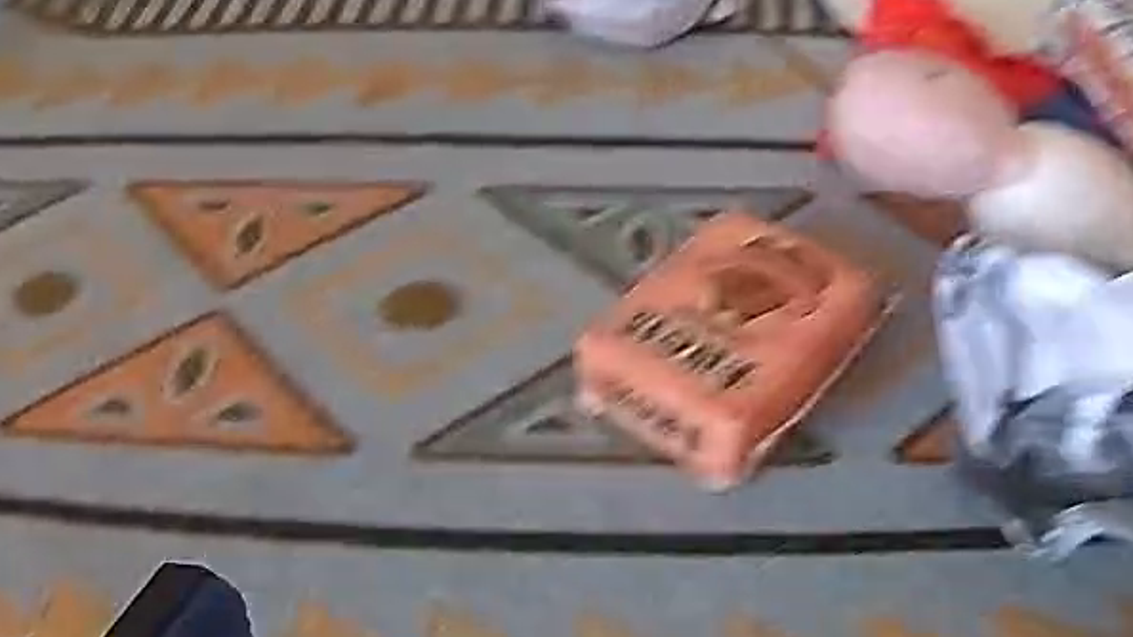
### To get the orange snack box seen at (750, 317) more centred, should the arm rotate the camera a bit left?
No

### If a grasp were aimed at the exact centre of this view, on which side of the gripper would the orange snack box seen at (750, 317) be, left or right?
Right

